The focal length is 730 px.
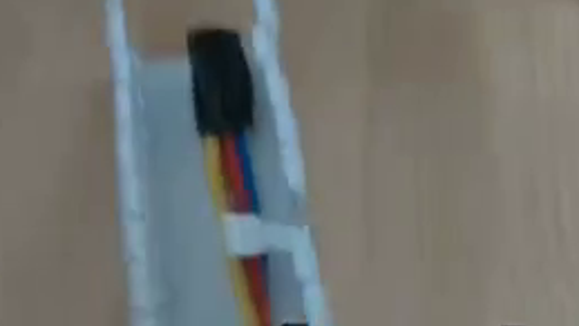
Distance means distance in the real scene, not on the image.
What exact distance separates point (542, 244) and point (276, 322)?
0.314 ft

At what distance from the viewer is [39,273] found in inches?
9.81

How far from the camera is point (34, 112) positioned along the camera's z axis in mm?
275

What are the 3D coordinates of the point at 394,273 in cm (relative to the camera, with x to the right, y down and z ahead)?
(3.6, 3.8, 24.5)

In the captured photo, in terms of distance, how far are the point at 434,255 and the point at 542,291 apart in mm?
38

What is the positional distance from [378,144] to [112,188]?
3.78 inches

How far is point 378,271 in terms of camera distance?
245mm

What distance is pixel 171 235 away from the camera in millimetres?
253

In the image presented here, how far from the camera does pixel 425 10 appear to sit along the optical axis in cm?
28.8

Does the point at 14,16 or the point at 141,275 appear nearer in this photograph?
the point at 141,275

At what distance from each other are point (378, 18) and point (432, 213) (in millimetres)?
82

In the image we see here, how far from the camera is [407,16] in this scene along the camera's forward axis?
0.940 ft

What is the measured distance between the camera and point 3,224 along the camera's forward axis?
25.7 cm

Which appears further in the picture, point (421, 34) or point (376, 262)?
point (421, 34)

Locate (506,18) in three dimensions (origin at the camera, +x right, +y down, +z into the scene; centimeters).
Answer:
(8.5, -5.5, 28.5)

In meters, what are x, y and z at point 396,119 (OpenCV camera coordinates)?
(0.040, -0.015, 0.268)

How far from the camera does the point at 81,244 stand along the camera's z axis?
0.253 meters

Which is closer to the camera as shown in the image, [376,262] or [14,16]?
[376,262]

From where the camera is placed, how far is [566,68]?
0.275m

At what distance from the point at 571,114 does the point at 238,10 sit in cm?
13.2

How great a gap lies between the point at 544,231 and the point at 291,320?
9.3cm
